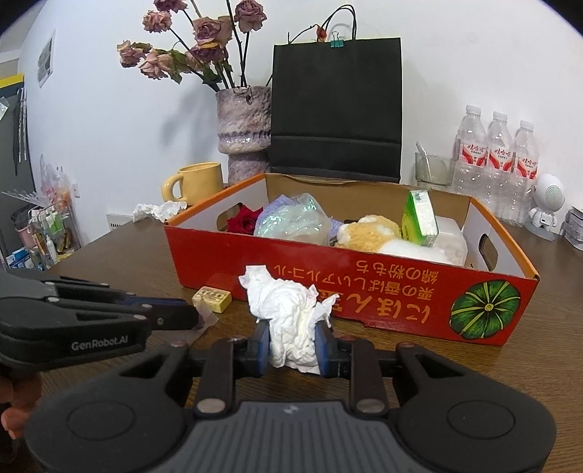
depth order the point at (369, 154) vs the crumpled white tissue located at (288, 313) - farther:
point at (369, 154)
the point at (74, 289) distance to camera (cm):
14.4
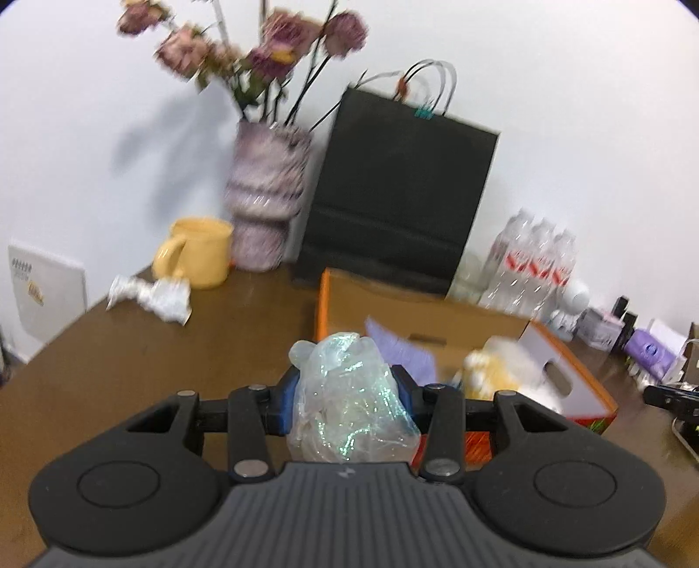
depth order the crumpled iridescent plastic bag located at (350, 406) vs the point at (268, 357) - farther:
point at (268, 357)
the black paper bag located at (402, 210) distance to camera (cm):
49.4
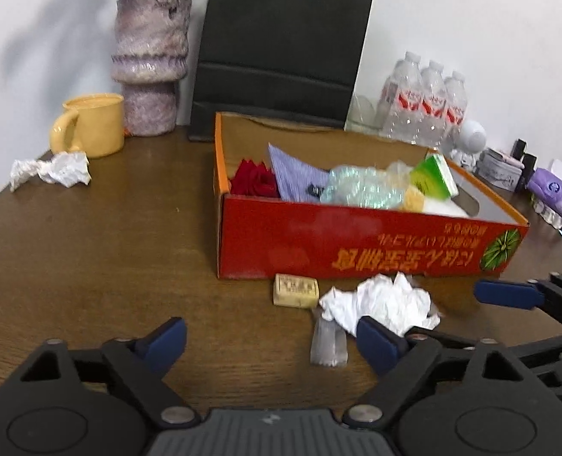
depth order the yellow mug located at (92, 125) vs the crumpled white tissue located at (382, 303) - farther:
yellow mug
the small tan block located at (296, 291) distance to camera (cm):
22.5
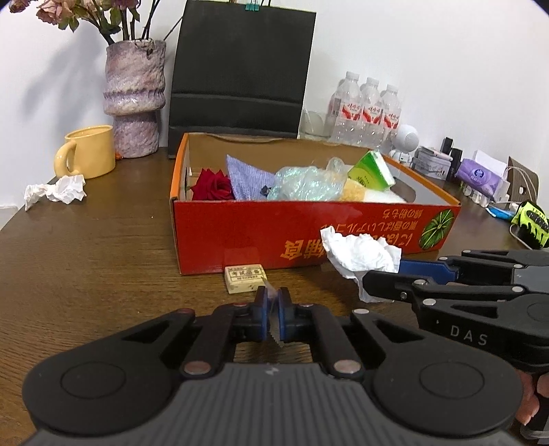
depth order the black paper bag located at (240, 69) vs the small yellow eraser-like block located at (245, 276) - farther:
black paper bag
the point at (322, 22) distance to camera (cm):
46.2
